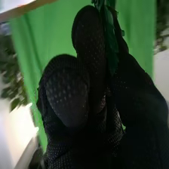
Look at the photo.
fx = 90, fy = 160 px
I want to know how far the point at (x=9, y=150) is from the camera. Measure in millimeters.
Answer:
roughly 2372 millimeters
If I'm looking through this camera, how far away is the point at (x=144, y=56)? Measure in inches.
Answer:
roughly 46.4 inches
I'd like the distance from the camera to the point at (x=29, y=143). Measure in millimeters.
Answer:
roughly 2991 millimeters
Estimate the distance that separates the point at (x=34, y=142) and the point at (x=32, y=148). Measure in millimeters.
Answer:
roughly 113 millimeters
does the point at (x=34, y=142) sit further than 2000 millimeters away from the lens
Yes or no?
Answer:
yes
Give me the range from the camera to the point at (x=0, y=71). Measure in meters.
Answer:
roughly 2.153 meters
